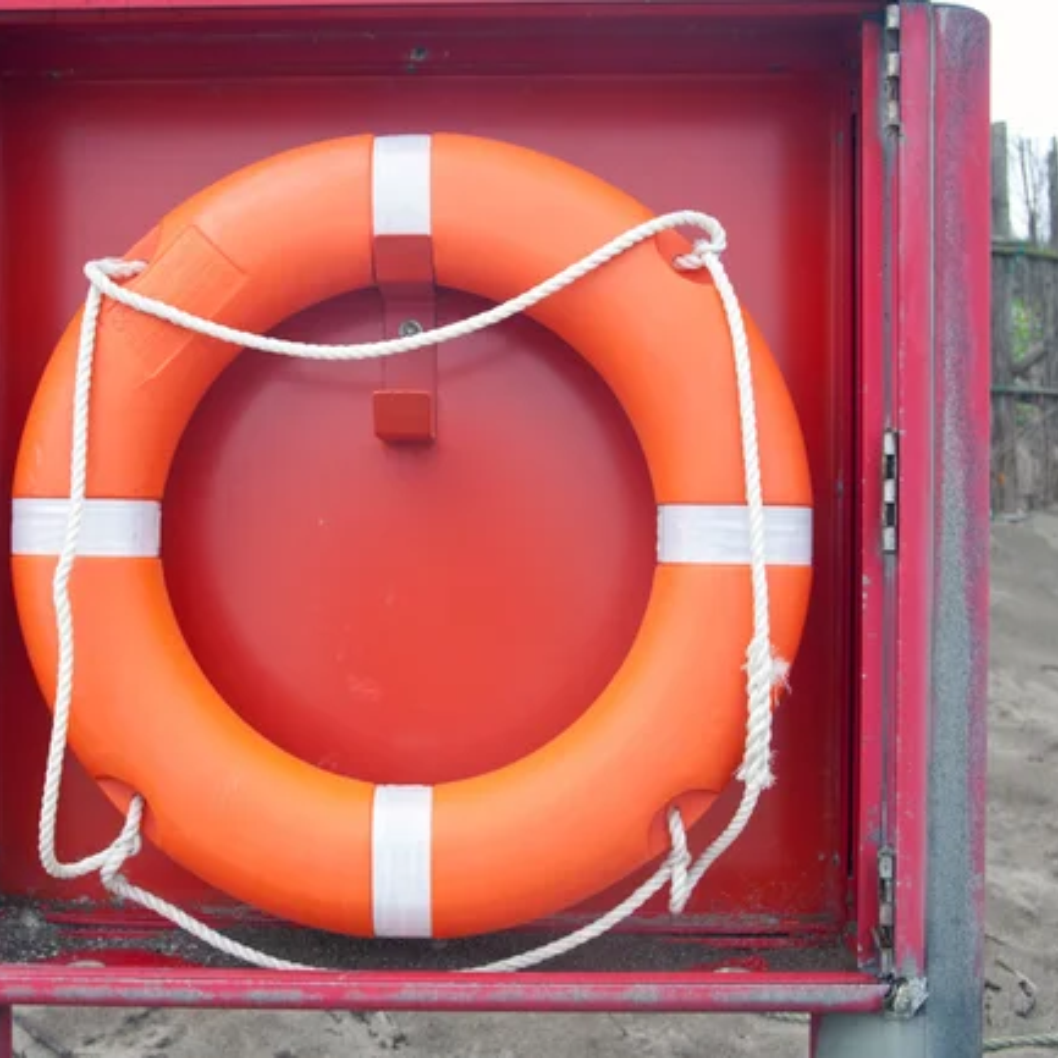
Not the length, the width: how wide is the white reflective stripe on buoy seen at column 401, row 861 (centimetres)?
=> 4.8 centimetres
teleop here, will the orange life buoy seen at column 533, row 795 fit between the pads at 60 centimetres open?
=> no
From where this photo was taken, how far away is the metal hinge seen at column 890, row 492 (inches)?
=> 67.8 inches
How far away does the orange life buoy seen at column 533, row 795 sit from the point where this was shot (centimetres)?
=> 179.0 centimetres
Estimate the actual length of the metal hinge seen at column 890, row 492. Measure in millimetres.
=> 105 millimetres
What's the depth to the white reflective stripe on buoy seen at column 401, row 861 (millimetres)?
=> 1784 millimetres
